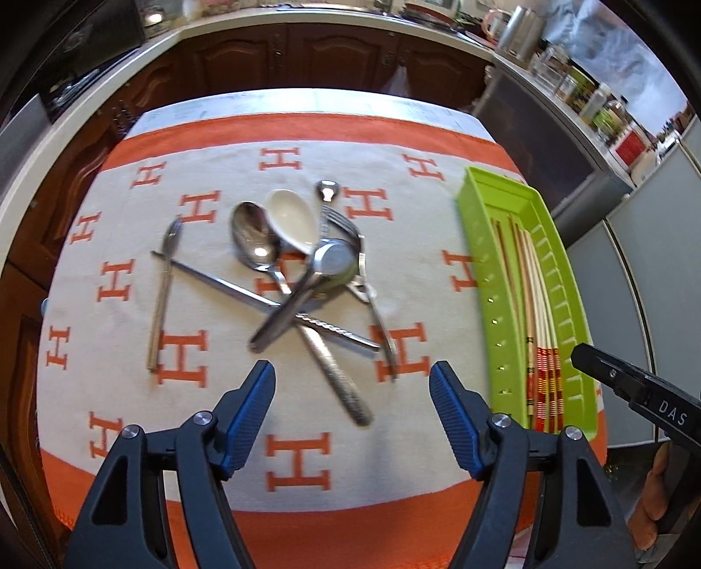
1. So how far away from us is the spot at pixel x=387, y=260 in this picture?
approx. 240 mm
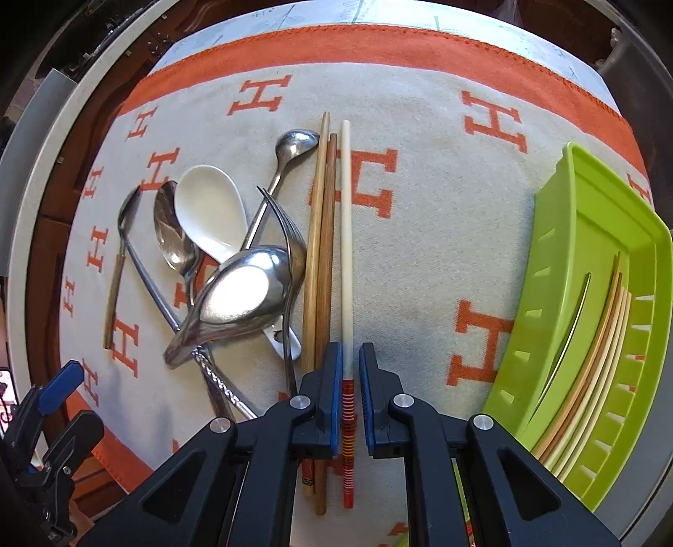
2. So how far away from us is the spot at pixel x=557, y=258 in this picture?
approx. 85 mm
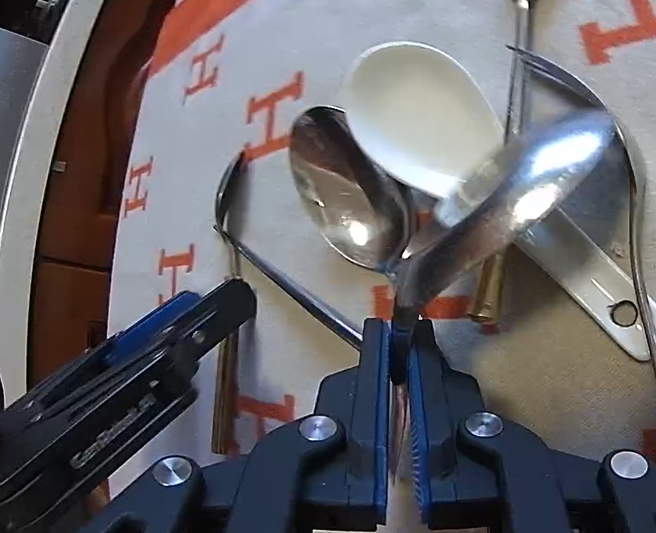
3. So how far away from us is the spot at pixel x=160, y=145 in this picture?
approx. 317 mm
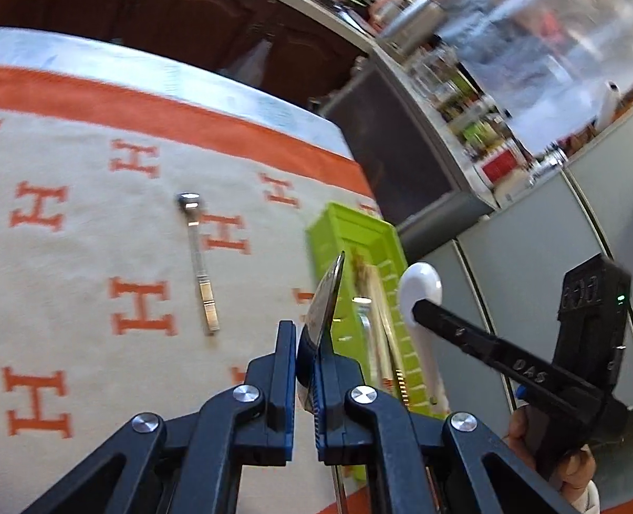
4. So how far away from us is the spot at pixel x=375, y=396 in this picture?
approx. 78 mm
